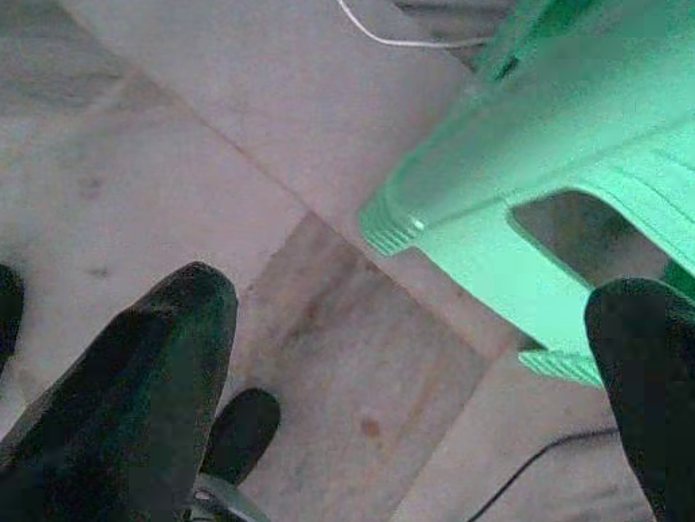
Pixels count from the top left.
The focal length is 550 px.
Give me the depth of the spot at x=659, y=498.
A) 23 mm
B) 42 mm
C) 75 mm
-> C
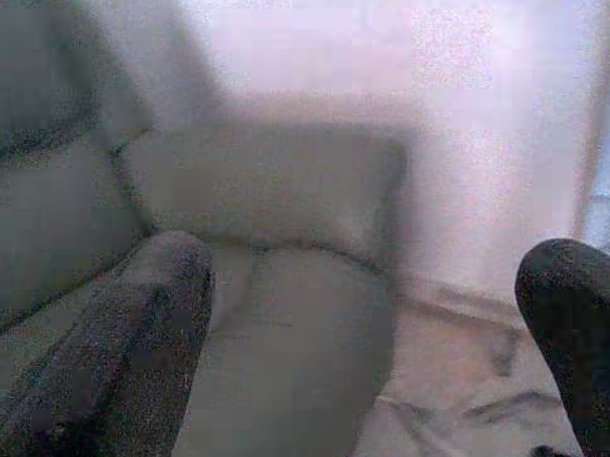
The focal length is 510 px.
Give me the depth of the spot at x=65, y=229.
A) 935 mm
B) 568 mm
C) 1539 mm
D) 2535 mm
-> A
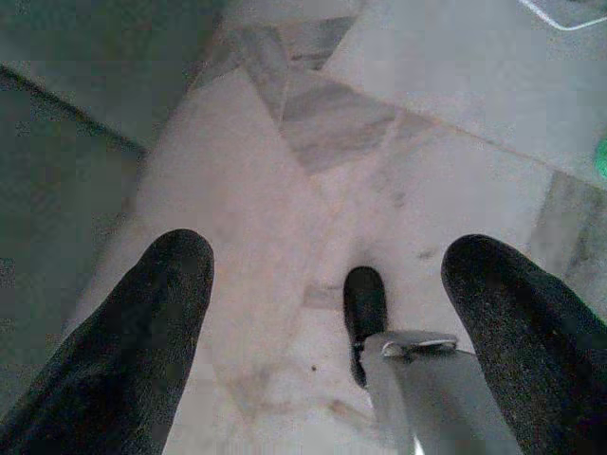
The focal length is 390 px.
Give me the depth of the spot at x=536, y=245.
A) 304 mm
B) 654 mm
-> B
